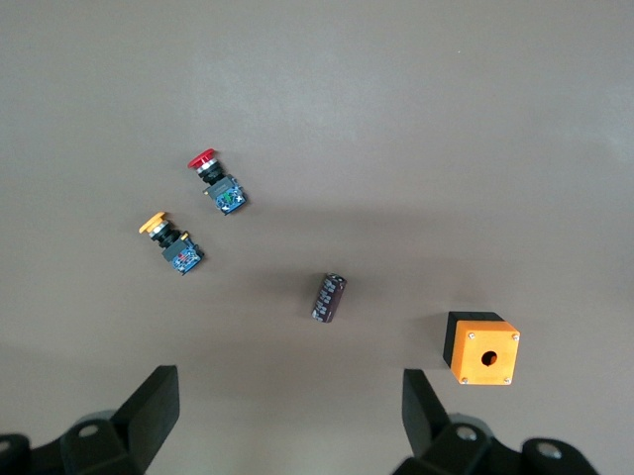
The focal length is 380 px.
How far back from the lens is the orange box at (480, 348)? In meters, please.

roughly 0.496 m

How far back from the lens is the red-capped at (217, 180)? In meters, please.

roughly 0.475 m

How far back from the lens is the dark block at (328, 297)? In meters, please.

roughly 0.510 m

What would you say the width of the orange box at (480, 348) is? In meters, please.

roughly 0.095 m

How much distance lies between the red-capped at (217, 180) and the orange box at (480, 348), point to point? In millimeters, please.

roughly 400 mm

